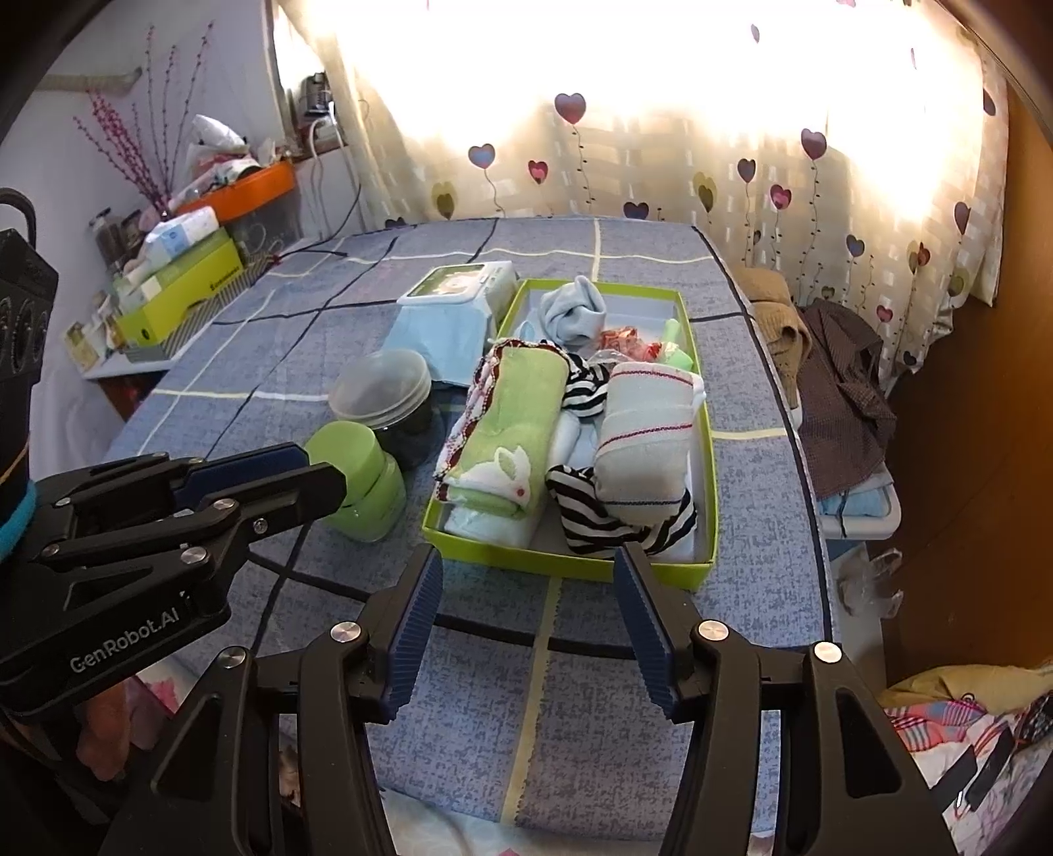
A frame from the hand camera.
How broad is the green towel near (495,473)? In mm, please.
About 50 mm
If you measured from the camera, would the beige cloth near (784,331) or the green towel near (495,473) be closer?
The green towel
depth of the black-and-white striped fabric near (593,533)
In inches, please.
About 8 in
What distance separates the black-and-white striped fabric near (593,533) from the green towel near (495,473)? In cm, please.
About 6 cm
